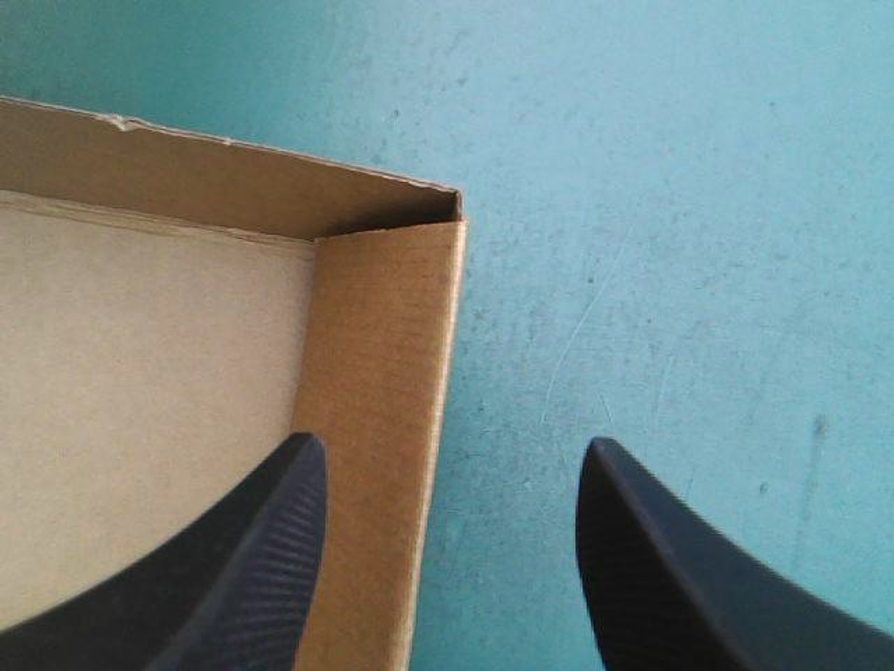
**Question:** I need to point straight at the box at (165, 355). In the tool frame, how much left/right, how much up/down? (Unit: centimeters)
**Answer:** left by 11.7; down by 4.8

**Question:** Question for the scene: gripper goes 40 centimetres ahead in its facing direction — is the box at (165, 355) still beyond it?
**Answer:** nope

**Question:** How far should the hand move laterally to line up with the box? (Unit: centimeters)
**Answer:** left by 11.7

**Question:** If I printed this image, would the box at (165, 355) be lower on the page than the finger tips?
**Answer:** nope

